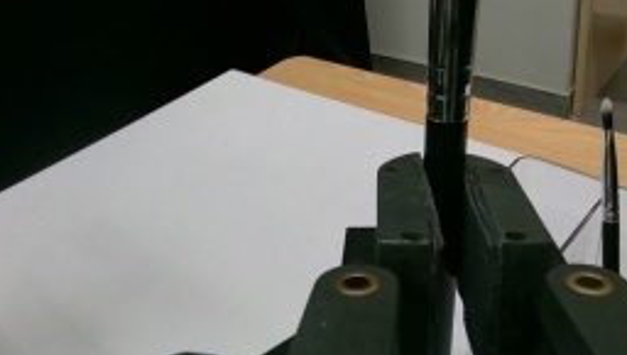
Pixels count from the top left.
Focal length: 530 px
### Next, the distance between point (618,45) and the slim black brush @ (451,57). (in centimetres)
180.0 cm

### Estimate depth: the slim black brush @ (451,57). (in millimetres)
75 mm

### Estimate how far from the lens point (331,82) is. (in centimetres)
62.1 cm

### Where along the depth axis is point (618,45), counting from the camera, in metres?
1.554 m

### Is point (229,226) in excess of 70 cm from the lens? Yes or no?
no

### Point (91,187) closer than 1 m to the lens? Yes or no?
yes

